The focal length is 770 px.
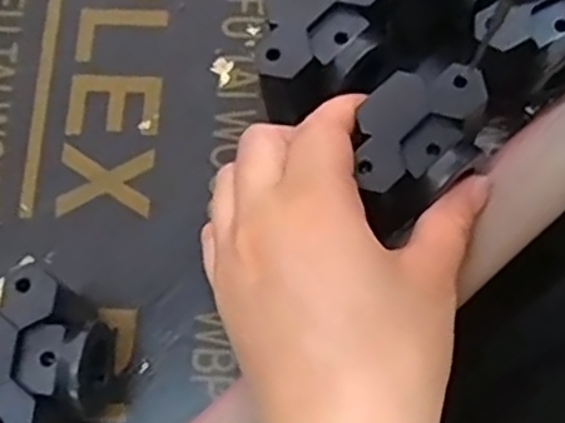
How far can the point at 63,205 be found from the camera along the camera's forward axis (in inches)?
12.06

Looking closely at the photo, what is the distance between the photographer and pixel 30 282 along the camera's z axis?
0.25 m

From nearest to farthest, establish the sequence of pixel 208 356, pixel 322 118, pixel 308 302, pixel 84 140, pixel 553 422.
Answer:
pixel 308 302 < pixel 322 118 < pixel 208 356 < pixel 84 140 < pixel 553 422

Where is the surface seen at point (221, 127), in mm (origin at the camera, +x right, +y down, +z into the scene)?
(-23, -32, 311)

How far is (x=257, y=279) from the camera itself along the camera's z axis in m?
0.23

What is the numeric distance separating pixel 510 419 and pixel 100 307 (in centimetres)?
25.7

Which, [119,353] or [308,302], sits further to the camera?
[119,353]

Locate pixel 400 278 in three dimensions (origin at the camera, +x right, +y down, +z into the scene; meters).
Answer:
(0.035, 0.020, 0.227)

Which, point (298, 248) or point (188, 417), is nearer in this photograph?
point (298, 248)

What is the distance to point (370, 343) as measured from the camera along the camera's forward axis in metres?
0.21

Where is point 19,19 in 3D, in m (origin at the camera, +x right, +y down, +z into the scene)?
(-0.106, -0.076, 0.336)

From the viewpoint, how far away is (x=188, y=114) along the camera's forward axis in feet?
1.03

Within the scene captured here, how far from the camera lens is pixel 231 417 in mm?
265

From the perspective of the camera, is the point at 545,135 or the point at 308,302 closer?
the point at 308,302

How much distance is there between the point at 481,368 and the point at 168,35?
0.824 ft

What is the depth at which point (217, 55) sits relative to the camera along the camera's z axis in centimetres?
32.3

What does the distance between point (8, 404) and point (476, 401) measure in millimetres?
281

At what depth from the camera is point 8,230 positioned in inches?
12.00

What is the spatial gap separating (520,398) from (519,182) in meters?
0.20

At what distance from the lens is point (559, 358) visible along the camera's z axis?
0.42 metres

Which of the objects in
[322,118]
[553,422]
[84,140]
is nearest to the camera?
[322,118]

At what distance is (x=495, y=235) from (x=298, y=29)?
0.10 m
